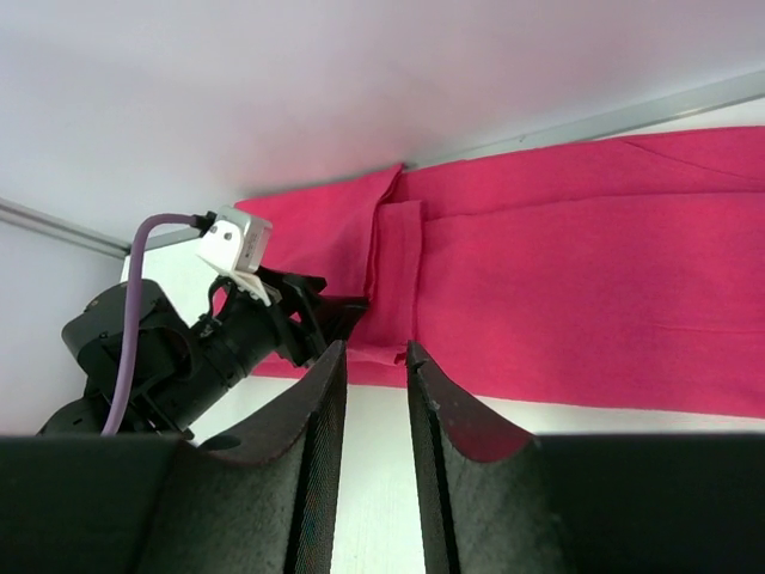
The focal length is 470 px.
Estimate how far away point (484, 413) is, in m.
0.090
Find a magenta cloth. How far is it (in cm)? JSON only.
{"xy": [575, 274], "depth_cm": 40.7}
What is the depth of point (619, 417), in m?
0.370
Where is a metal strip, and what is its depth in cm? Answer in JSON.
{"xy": [117, 250], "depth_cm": 91.2}
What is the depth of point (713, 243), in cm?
35.8
